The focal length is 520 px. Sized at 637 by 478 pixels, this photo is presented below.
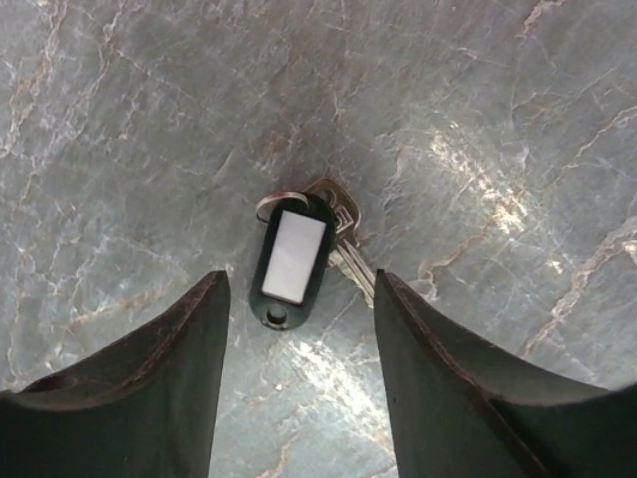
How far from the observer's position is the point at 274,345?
181 mm

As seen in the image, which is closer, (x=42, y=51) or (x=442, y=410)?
(x=442, y=410)

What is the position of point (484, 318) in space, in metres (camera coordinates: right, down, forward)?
(0.055, 0.026, 0.173)

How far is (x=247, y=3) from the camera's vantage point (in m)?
0.16

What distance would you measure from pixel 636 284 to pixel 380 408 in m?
0.09

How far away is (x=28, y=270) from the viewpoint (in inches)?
7.20

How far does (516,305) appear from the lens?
0.561ft

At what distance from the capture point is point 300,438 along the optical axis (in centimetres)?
18.7

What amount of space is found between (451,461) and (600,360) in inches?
4.87

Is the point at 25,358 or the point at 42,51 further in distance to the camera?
the point at 25,358

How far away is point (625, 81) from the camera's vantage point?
155 millimetres

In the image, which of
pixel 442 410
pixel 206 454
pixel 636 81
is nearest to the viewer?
pixel 442 410

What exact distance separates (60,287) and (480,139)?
0.500 ft

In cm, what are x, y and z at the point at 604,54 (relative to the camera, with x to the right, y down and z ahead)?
(8.6, -5.5, 15.4)

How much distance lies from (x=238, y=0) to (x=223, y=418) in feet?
0.47

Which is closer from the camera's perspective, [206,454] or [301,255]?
[206,454]

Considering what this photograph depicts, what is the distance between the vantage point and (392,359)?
122 millimetres

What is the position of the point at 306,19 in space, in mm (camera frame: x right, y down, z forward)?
(-4, -68, 159)

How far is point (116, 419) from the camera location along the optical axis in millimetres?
62

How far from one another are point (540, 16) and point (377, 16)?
0.160 feet

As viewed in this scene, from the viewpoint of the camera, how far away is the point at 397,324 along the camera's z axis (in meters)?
0.11

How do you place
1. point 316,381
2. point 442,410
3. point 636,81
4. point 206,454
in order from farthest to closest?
point 316,381 → point 636,81 → point 206,454 → point 442,410

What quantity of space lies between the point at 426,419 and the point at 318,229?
8.9cm
